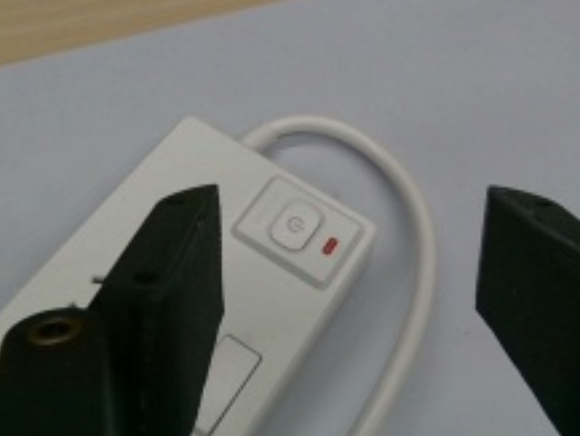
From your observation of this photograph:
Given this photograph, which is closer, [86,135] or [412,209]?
[412,209]

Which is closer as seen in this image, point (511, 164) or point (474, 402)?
point (474, 402)

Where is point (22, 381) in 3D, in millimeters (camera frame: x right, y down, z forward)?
(-30, 18, 66)

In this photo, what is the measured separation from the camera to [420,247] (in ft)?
0.689

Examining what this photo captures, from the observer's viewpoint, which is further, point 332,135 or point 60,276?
point 332,135

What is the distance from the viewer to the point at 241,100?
0.256 m

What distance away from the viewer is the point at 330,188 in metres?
0.239

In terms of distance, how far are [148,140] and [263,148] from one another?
48 mm

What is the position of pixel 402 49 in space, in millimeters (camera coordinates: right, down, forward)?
(54, -80, 276)

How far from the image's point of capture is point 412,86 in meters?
0.266

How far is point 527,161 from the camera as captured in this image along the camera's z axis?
25.0 centimetres

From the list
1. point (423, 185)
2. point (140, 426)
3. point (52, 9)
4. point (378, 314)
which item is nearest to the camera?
point (140, 426)

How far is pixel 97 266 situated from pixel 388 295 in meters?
0.104

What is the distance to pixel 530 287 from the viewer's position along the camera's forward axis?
0.091m

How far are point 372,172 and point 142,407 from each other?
179mm

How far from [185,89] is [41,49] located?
82 mm

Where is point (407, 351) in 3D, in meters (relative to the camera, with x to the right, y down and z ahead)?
(0.037, 0.042, 0.179)

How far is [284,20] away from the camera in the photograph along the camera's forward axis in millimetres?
280

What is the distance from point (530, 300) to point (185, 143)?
0.152 meters

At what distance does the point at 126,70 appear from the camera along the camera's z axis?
0.260 m

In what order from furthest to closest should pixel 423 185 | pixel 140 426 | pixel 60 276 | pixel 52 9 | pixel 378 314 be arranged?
pixel 52 9 > pixel 423 185 > pixel 378 314 > pixel 60 276 > pixel 140 426

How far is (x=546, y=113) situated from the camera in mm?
264

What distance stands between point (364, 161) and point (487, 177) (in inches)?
2.10
